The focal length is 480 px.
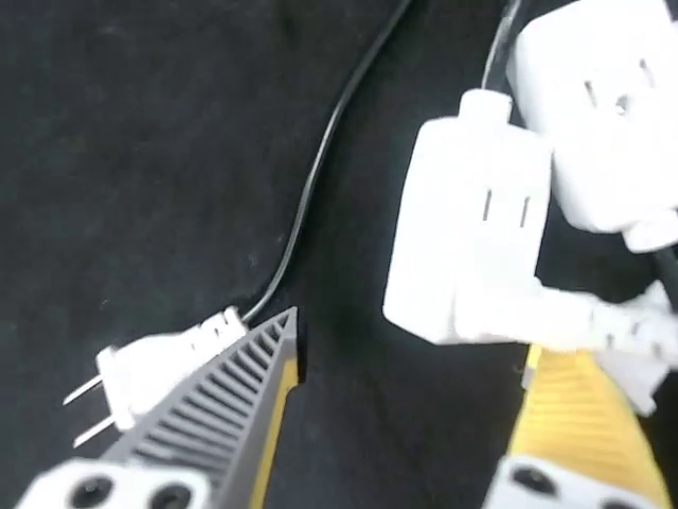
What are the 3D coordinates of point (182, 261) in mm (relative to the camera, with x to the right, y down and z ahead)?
(-42, 4, 138)

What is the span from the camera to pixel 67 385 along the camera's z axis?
0.146 meters

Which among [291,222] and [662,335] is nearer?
[662,335]

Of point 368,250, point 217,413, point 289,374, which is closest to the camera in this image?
point 217,413

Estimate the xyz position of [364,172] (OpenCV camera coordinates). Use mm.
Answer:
(10, -21, 130)

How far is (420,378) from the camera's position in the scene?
13.3cm

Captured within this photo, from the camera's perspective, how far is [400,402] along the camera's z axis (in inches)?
5.29

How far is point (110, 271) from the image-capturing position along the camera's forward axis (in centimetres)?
14.1

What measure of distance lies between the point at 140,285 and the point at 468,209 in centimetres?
9.4

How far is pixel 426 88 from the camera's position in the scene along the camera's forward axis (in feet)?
0.415

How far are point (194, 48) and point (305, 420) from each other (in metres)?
0.108

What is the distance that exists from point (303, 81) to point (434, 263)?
0.062m

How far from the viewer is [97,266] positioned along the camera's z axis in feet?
0.463

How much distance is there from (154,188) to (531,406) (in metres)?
0.109

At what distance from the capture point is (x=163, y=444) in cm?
8.3

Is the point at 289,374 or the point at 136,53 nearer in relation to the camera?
the point at 289,374

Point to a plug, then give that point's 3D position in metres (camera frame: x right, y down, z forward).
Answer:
(147, 376), at (-0.048, 0.035, 0.130)

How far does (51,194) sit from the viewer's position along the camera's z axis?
14.1 cm
